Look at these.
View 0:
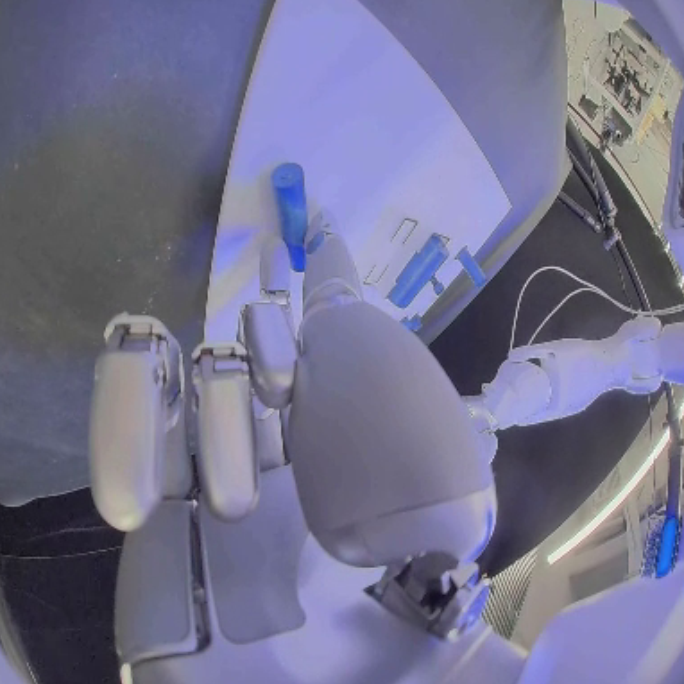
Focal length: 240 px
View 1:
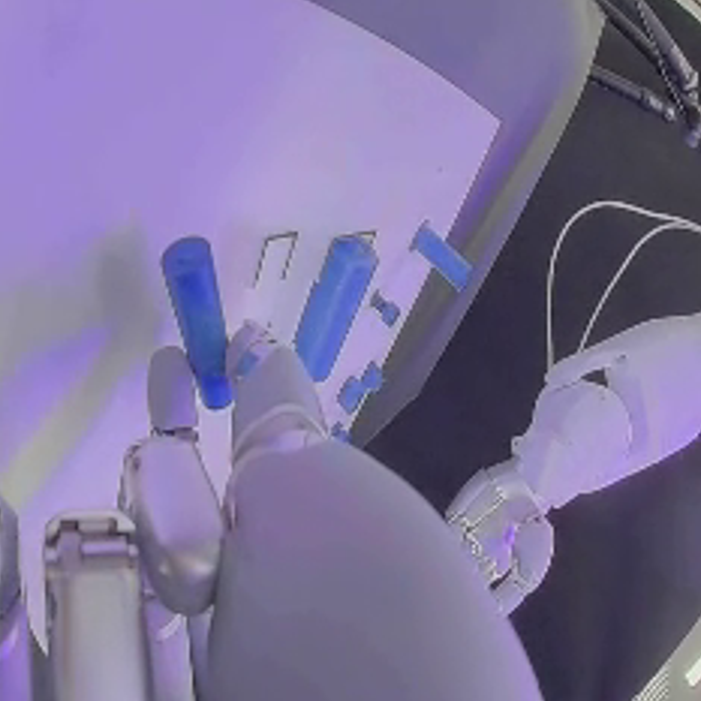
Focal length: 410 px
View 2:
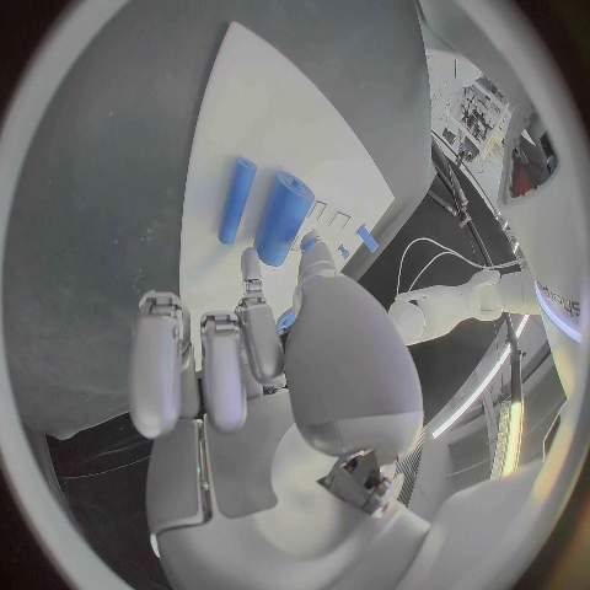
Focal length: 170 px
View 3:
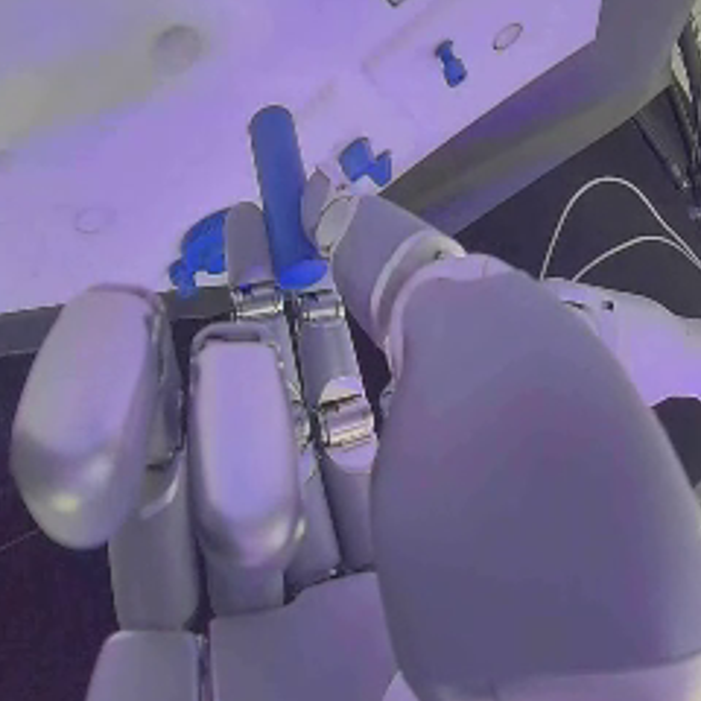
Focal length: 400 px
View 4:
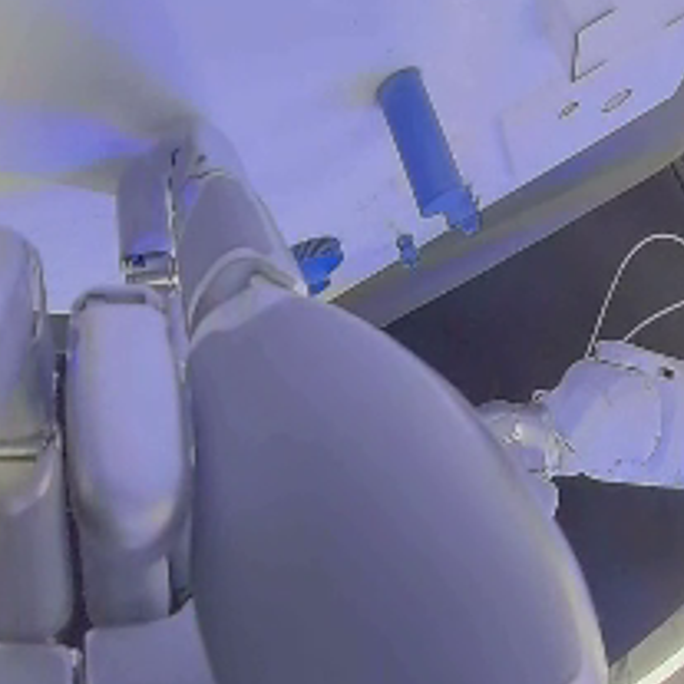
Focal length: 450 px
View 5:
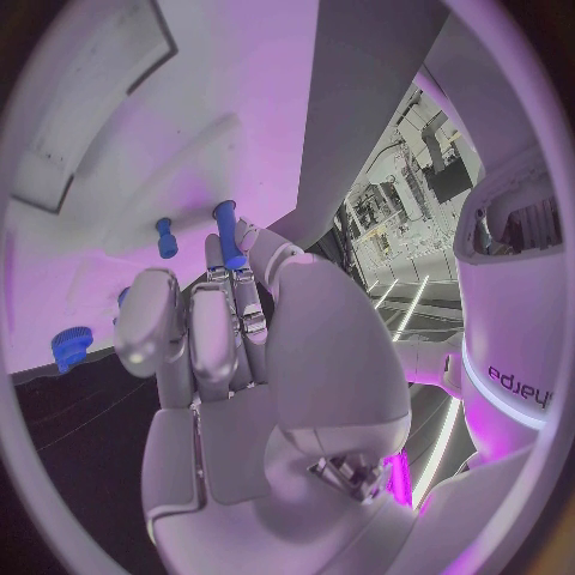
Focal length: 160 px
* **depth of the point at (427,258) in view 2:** 56.8 cm.
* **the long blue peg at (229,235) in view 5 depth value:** 12.1 cm.
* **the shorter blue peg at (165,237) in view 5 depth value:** 8.9 cm.
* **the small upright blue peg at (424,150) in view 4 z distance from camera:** 13.6 cm.
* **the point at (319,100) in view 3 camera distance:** 20.8 cm.
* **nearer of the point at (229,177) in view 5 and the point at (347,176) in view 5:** The point at (229,177) in view 5.
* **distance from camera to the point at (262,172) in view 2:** 10.8 cm.
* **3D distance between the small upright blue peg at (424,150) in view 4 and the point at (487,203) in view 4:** 25.7 cm.
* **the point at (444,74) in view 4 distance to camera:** 17.1 cm.
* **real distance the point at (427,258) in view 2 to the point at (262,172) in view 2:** 77.2 cm.
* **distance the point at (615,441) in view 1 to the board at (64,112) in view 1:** 43.5 cm.
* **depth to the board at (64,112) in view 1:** 7.4 cm.
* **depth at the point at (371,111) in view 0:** 9.2 cm.
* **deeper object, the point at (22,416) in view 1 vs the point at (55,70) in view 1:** The point at (22,416) in view 1.
